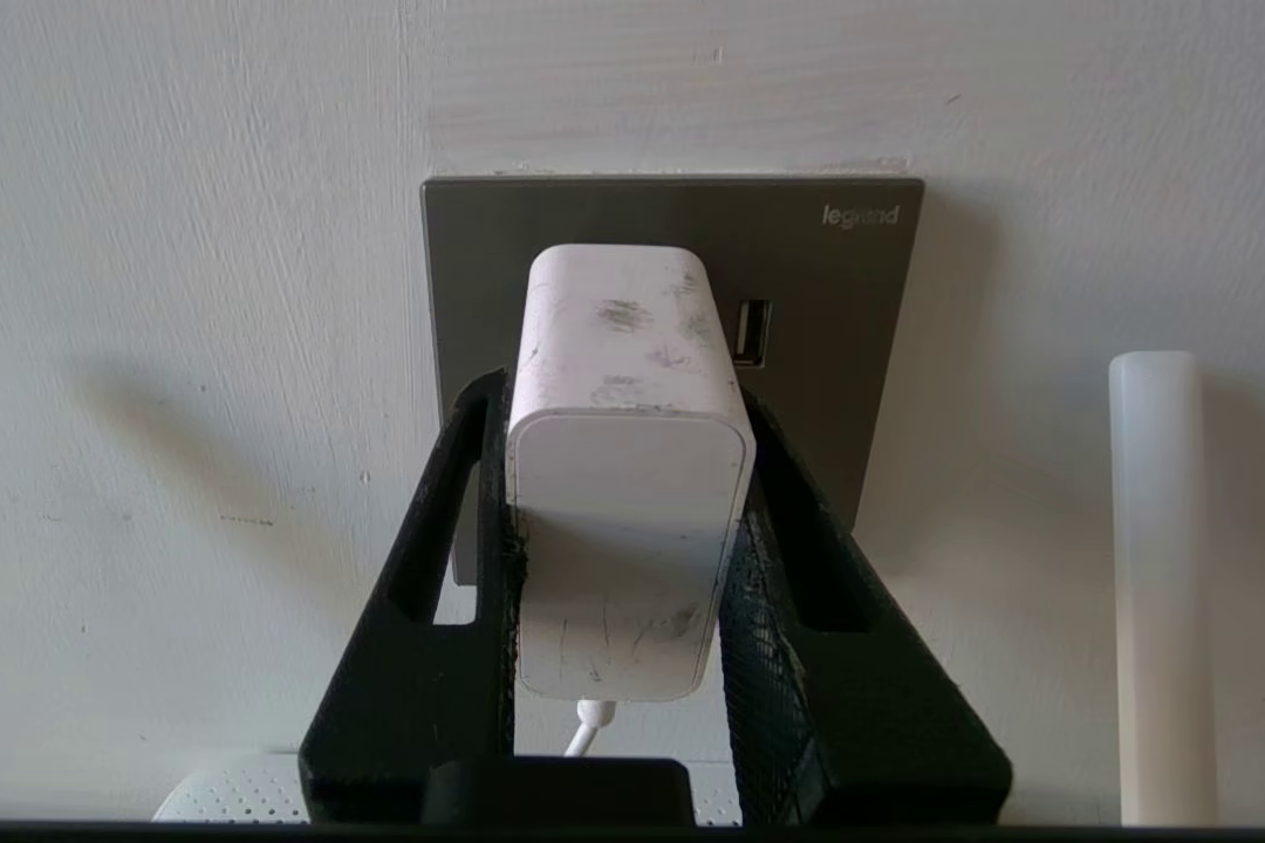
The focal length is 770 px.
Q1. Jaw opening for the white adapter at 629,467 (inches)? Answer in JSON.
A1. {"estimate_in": 1.2}

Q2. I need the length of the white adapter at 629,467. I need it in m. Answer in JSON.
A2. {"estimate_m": 0.070}

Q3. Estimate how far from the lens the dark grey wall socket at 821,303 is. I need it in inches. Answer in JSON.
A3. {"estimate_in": 5.3}

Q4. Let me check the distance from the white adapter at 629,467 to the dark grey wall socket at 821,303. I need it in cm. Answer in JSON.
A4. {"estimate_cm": 6.3}

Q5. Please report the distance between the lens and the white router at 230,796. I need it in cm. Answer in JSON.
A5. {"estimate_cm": 19.4}

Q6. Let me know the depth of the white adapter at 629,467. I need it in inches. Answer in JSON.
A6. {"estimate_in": 3.6}

